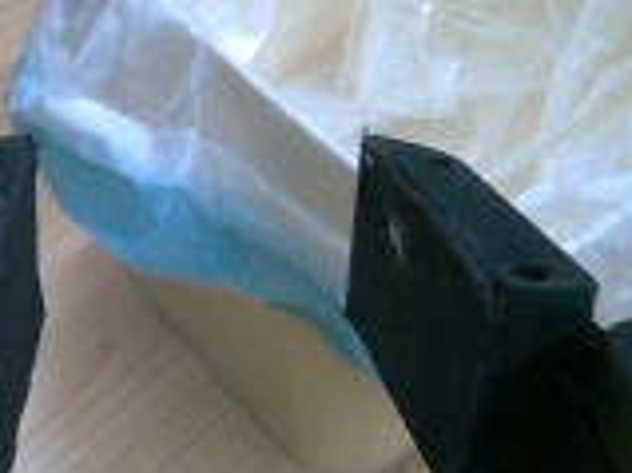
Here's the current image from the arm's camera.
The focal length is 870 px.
Which lies at the greater depth: the spot at column 395, row 101 or the spot at column 252, row 276?
The spot at column 395, row 101, by depth.

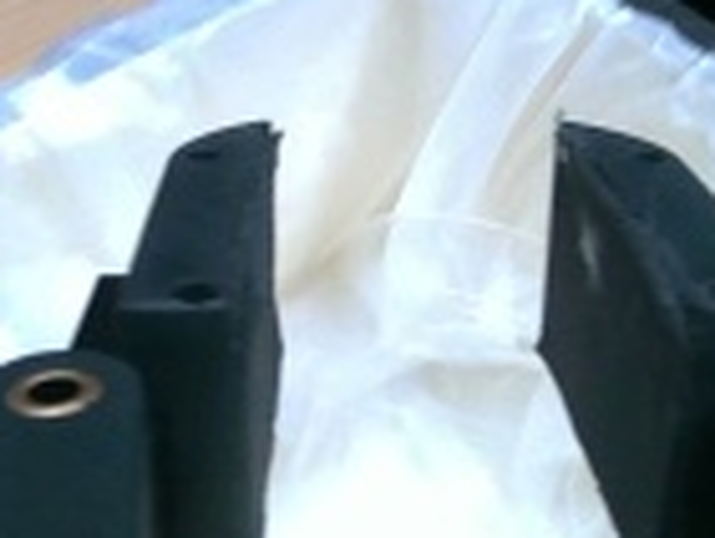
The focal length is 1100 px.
Which lies at the greater depth: the spot at column 509, row 175 or the spot at column 12, row 124?
The spot at column 509, row 175, by depth.

